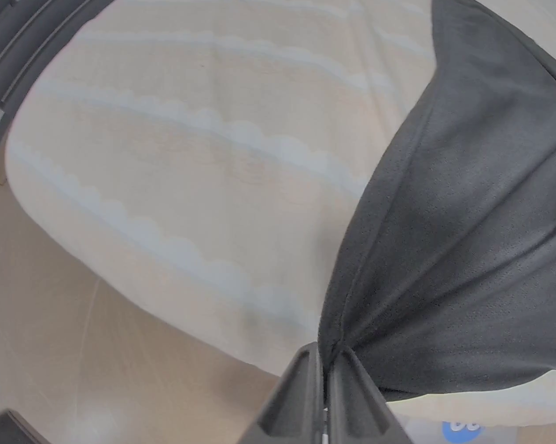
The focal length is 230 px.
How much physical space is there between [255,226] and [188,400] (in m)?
0.611

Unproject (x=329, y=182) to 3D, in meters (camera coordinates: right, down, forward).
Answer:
(0.026, -0.021, 0.117)

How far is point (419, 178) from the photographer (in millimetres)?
106

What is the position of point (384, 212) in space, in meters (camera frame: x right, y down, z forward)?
(0.052, -0.005, 0.105)

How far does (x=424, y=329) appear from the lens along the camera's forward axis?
9.2 centimetres

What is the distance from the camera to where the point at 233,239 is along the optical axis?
4.59 inches

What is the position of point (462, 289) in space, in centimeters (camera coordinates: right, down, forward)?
(9.4, 3.6, 9.2)

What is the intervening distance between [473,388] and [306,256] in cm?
12.4

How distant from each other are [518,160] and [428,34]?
13.8 centimetres

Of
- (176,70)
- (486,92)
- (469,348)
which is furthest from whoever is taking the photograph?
(176,70)

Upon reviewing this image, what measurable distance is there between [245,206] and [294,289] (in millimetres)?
49

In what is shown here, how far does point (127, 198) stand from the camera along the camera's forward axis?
0.131 m

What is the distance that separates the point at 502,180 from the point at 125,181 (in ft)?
0.757

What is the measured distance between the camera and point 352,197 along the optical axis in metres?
0.114

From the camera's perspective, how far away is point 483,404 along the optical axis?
3.16 inches

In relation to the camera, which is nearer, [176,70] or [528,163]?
[528,163]

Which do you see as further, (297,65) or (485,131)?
(297,65)

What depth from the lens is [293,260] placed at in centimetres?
11.1

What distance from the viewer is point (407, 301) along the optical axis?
0.316ft

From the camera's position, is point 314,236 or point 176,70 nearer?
point 314,236

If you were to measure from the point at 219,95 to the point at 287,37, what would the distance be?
7.4cm

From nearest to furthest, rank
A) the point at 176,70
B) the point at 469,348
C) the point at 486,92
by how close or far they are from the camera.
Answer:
the point at 469,348 < the point at 486,92 < the point at 176,70

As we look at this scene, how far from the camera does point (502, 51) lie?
11.2cm
